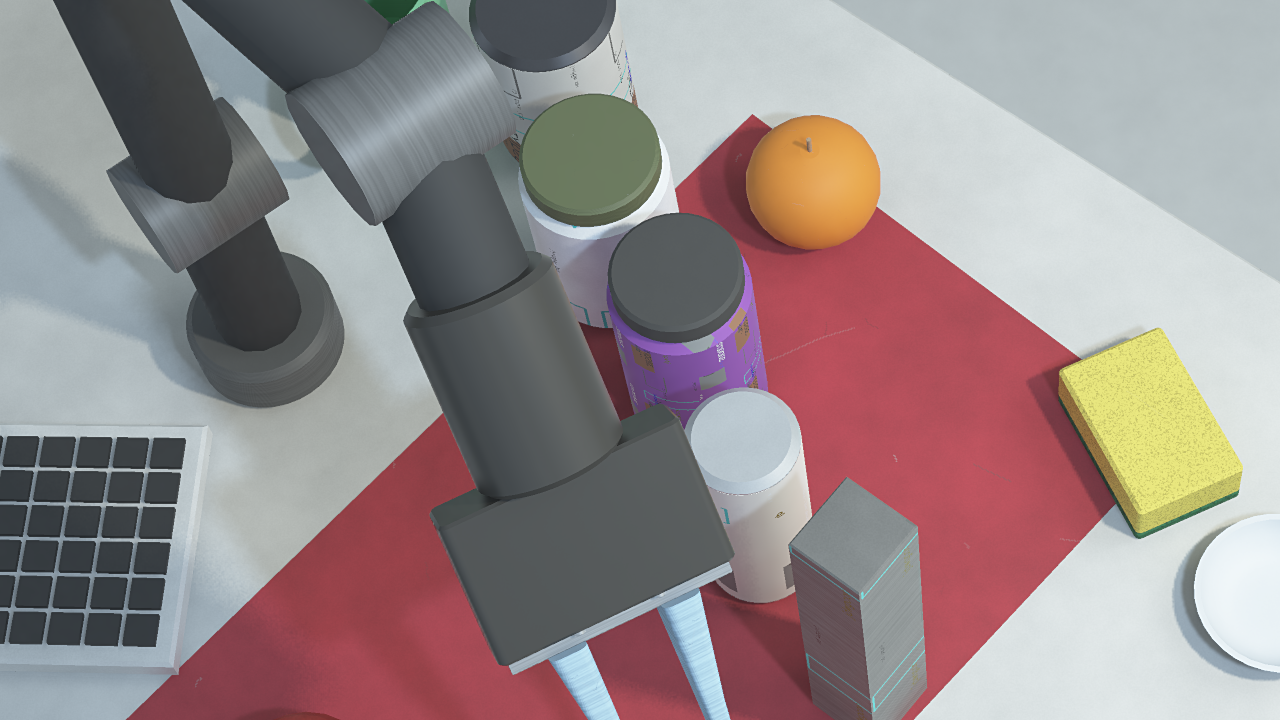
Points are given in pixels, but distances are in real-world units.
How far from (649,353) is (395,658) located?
7.98 inches

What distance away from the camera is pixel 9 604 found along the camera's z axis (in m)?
1.452

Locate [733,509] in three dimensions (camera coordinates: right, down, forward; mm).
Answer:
(42, 67, 1328)

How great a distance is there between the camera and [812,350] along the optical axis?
4.879ft

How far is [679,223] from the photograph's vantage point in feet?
4.509

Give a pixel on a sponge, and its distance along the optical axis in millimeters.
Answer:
(1149,433), 1412 millimeters

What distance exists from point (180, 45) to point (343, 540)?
30.5 centimetres

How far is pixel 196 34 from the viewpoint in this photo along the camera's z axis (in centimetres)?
161.7

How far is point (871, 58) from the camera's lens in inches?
61.54

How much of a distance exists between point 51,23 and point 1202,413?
0.665m

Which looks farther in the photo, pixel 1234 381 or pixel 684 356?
pixel 1234 381

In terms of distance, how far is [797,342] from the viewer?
1490 mm

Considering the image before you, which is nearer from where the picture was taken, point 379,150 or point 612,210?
point 379,150

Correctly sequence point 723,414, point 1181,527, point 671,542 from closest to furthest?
point 671,542
point 723,414
point 1181,527

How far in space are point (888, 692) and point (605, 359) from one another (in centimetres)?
25.1

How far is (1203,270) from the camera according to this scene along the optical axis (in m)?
1.485

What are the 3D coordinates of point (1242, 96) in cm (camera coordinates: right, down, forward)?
(51.8, -22.6, 254.5)

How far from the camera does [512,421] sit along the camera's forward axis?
42.94 inches
